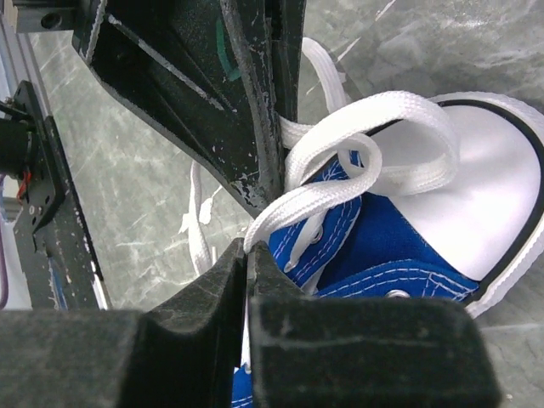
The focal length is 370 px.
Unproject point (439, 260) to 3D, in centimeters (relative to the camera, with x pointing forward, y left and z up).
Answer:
(12.6, -5.7, -1.9)

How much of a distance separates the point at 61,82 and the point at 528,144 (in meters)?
0.451

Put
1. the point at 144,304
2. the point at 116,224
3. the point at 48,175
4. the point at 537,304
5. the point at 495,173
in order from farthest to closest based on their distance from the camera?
1. the point at 48,175
2. the point at 116,224
3. the point at 144,304
4. the point at 537,304
5. the point at 495,173

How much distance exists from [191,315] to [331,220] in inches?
3.63

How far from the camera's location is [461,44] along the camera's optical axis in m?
0.169

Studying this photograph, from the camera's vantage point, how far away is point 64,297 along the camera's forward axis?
13.93 inches

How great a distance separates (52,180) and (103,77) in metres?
0.310

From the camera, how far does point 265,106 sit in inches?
4.23

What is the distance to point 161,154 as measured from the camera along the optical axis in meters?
0.289

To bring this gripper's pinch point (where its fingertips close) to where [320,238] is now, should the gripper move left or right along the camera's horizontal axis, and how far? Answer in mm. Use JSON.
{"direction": "right", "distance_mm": 29}

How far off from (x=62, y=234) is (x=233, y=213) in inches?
9.09

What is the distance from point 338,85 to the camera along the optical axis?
19.3 cm

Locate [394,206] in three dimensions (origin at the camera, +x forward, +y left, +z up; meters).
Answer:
(0.137, -0.045, -0.001)

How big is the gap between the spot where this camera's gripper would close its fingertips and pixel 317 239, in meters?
0.029

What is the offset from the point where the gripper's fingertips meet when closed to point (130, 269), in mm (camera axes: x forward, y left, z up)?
(149, 107, -36)

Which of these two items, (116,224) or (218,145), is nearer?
(218,145)

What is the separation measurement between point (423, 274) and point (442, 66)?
10.4 centimetres

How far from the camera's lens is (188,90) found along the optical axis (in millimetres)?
119

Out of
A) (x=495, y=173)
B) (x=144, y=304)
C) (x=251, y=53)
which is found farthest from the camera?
(x=144, y=304)

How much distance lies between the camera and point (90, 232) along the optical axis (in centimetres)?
34.0

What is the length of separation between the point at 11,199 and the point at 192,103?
16.96 inches

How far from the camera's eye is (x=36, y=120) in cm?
41.8

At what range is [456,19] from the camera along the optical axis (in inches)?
6.75

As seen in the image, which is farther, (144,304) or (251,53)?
(144,304)

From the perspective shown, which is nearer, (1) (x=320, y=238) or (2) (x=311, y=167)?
(2) (x=311, y=167)

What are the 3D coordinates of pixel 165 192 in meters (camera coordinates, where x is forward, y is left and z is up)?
(0.282, 0.082, 0.009)

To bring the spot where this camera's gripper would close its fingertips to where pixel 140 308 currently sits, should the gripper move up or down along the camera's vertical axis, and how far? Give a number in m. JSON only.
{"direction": "down", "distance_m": 0.063}
